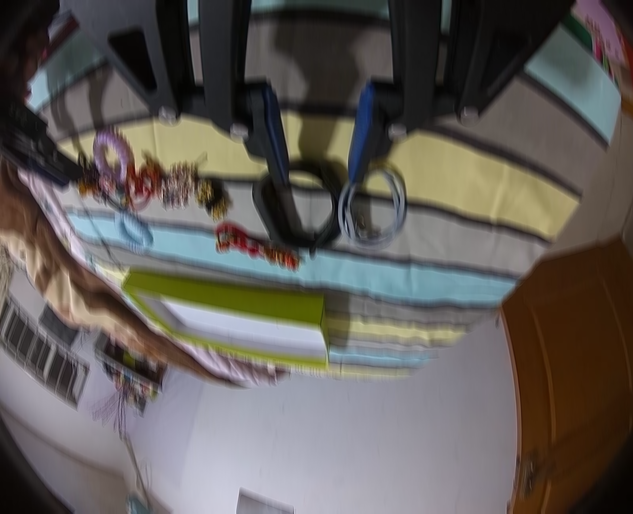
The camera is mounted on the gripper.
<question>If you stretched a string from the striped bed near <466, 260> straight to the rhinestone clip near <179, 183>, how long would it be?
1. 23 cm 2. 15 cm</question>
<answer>1. 23 cm</answer>
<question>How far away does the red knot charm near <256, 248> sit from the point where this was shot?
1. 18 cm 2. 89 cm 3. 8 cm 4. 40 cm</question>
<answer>1. 18 cm</answer>
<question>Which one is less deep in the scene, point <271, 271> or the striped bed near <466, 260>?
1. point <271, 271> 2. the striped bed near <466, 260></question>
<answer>2. the striped bed near <466, 260></answer>
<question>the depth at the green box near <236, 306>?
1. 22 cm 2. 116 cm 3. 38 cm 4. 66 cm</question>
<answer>1. 22 cm</answer>
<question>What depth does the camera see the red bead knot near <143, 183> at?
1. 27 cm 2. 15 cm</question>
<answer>2. 15 cm</answer>
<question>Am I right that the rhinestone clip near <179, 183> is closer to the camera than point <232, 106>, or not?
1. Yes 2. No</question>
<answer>2. No</answer>
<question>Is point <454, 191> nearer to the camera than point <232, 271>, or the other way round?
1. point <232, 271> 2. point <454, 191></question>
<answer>2. point <454, 191></answer>
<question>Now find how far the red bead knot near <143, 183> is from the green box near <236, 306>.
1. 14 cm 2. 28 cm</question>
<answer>1. 14 cm</answer>
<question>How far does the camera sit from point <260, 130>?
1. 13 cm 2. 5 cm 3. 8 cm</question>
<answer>3. 8 cm</answer>
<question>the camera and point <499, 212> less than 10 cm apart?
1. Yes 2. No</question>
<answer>2. No</answer>
